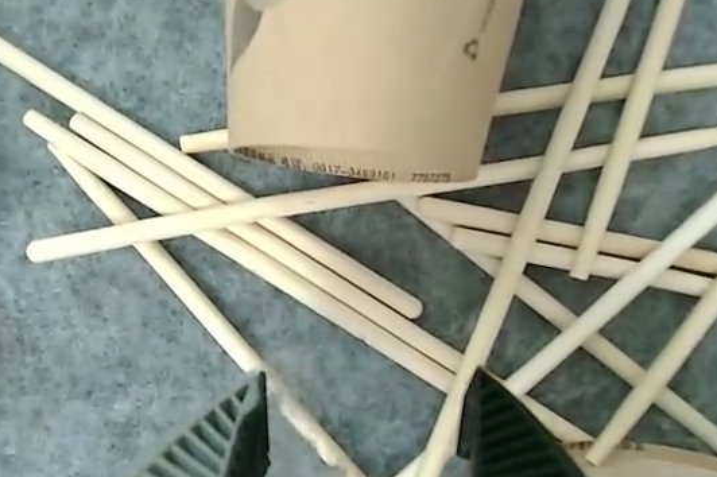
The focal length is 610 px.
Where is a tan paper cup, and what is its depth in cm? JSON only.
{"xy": [360, 85], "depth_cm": 9.7}
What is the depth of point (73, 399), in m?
0.156
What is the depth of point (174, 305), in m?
0.153
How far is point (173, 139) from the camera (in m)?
0.149
